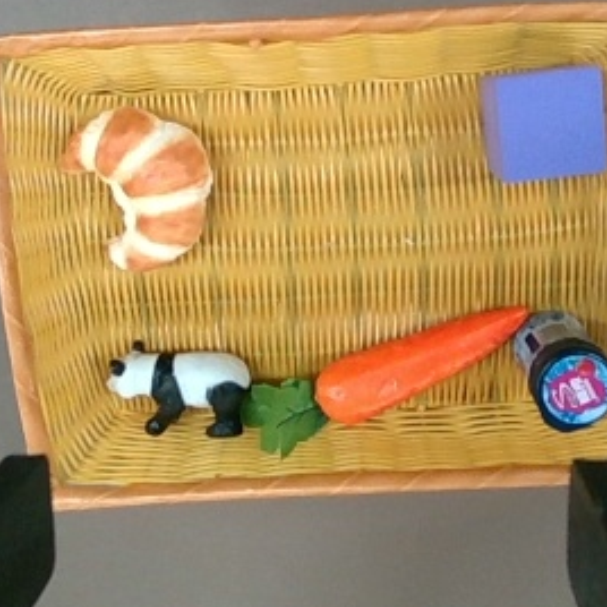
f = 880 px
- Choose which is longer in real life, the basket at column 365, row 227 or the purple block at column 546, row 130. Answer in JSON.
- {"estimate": "basket"}
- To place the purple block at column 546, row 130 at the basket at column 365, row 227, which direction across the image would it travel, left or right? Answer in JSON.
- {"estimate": "left"}
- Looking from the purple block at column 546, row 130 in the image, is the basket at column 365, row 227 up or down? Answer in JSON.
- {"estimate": "down"}
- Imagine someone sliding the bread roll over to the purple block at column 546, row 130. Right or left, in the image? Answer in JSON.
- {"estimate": "right"}
